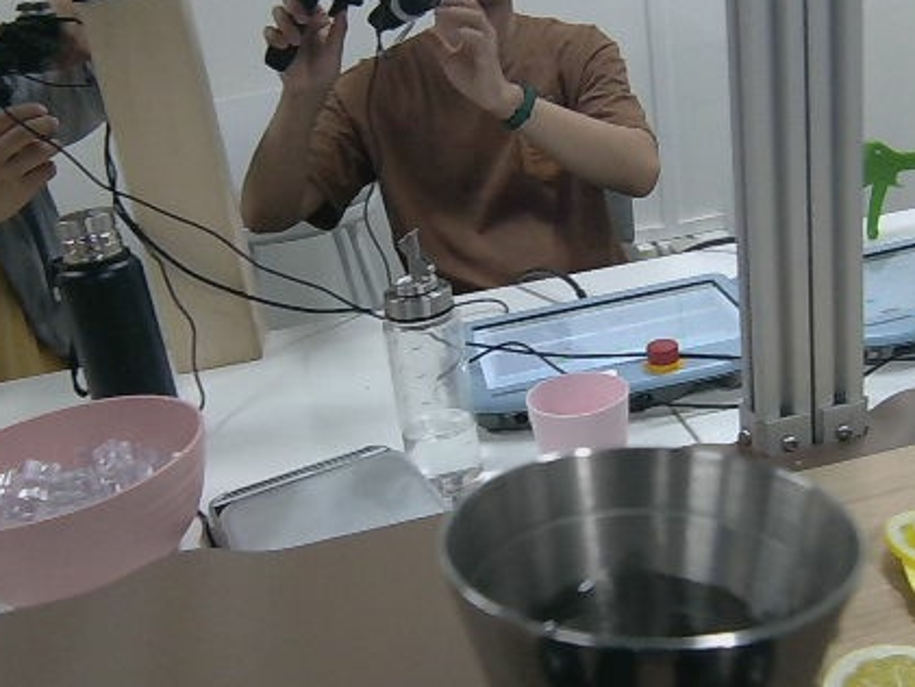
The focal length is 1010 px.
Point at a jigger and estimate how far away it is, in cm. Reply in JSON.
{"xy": [655, 594], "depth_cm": 21.4}
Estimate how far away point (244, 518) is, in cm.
72.5
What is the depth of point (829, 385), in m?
0.561
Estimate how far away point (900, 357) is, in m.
0.874
